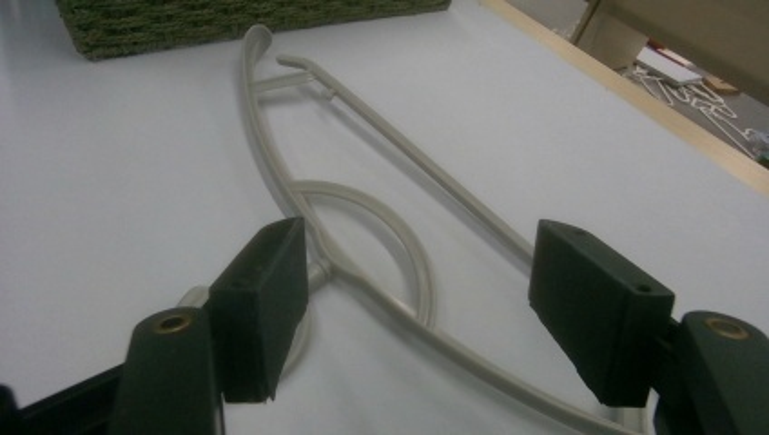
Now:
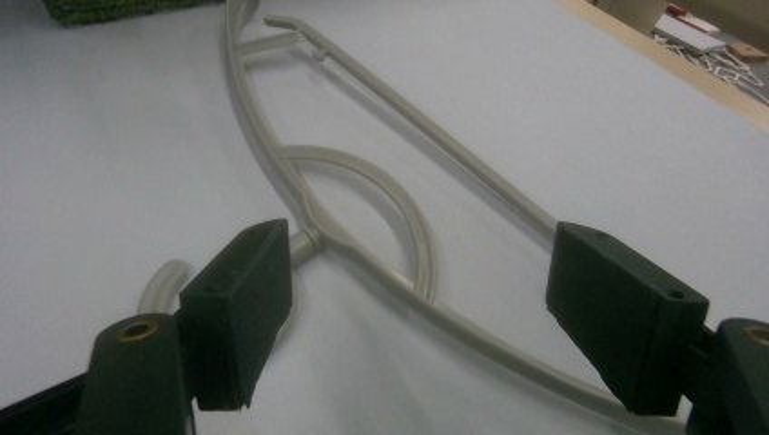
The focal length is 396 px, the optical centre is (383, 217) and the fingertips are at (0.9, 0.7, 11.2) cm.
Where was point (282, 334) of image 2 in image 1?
[297, 356]
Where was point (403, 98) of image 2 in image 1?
[404, 136]
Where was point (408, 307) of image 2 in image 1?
[411, 333]
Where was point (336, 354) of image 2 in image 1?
[346, 376]
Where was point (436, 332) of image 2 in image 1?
[435, 356]
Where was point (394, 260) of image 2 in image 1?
[397, 288]
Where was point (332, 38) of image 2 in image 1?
[338, 77]
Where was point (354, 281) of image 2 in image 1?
[362, 309]
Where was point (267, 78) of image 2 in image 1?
[279, 114]
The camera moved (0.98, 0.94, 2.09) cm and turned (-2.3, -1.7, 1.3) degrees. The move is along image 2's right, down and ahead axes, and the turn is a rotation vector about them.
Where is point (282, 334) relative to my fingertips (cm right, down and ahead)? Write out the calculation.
Same point in image 1: (297, 356)
Lens distortion: small
Corrected for the turn = (297, 356) rotated by (2.3, 1.7, -1.3) degrees = (313, 339)
Disparity in x = 313 - 282 = 31 px
Pixels from centre = 313 - 383 = -70 px
Depth = (focal length * move right - pixels from centre * move ahead) / disparity = (396 * 0.98 - (-70) * 2.09) / 31 = (388.08 - (-146.3)) / 31 = 534.38 / 31 = 17.2 cm
Right of the camera = (x - centre x) * depth / focal length = (282 - 383) * 17.2 / 396 = -4.4 cm
Down from the camera = (y - centre y) * depth / focal length = (334 - 217) * 17.2 / 396 = 5.1 cm
Offset = (right, down, depth) - fingertips = (-4.4, 5.1, 17.2) - (0.9, 0.7, 11.2) = (-5.3, 4.4, 6.0) cm
Is that point where the fingertips would close? no
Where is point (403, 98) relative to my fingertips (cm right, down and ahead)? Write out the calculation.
Same point in image 1: (404, 136)
Lens distortion: small
Corrected for the turn = (404, 136) rotated by (2.3, 1.7, -1.3) degrees = (414, 119)
Disparity in y = 119 - 98 = 21 px
Pixels from centre = 119 - 217 = -98 px
Depth = (focal length * move down - pixels from centre * move ahead) / disparity = (396 * 0.94 - (-98) * 2.09) / 21 = (372.24 - (-204.82)) / 21 = 577.06 / 21 = 27.5 cm
Right of the camera = (x - centre x) * depth / focal length = (403 - 383) * 27.5 / 396 = 1.4 cm
Down from the camera = (y - centre y) * depth / focal length = (98 - 217) * 27.5 / 396 = -8.3 cm
Offset = (right, down, depth) - fingertips = (1.4, -8.3, 27.5) - (0.9, 0.7, 11.2) = (0.5, -9.0, 16.3) cm
Is that point where the fingertips would close? no
